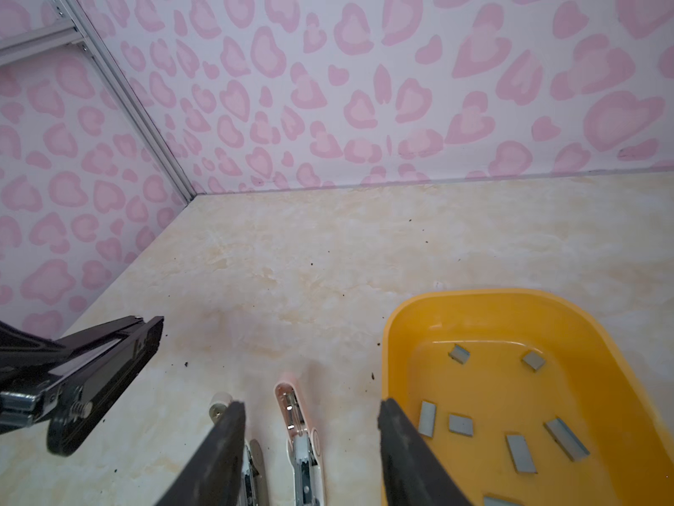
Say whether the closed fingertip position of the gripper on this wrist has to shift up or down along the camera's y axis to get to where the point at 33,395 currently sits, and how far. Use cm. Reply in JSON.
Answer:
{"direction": "down", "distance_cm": 1.8}

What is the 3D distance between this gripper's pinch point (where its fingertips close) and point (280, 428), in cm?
24.2

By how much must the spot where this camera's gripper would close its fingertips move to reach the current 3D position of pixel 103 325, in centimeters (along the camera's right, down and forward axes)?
(-18.1, 0.5, 12.0)

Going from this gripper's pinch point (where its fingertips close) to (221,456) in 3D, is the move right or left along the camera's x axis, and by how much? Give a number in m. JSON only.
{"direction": "left", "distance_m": 0.019}

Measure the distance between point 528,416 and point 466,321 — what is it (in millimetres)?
85

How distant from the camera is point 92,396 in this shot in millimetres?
147

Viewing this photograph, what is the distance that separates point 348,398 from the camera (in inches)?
11.91

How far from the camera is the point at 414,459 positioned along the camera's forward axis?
0.069m

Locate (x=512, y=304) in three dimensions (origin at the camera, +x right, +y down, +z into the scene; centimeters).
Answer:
(16.0, 4.4, 27.8)

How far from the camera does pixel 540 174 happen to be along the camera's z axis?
1.606 ft

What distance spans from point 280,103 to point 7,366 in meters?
0.535

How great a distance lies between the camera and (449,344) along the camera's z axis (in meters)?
0.316

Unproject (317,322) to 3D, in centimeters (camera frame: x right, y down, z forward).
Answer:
(-2.8, 8.7, 37.7)

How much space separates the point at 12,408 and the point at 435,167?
0.579m

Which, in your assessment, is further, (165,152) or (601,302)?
(165,152)

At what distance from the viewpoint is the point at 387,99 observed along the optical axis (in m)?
0.487

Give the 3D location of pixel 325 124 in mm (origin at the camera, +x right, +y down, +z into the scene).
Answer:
(-26, -233, 550)

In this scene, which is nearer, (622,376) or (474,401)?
(622,376)

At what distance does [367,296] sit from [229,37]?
0.494 meters

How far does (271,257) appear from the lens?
0.495 meters

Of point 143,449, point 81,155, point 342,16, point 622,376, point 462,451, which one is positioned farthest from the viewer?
point 81,155

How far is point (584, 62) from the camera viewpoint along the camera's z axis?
1.281 ft

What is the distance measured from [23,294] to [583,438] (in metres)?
0.854

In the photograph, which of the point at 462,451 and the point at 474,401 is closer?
the point at 462,451

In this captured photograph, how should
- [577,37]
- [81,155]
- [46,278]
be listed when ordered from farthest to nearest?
[81,155]
[46,278]
[577,37]

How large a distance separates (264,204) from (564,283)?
0.525 meters

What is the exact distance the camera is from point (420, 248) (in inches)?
16.71
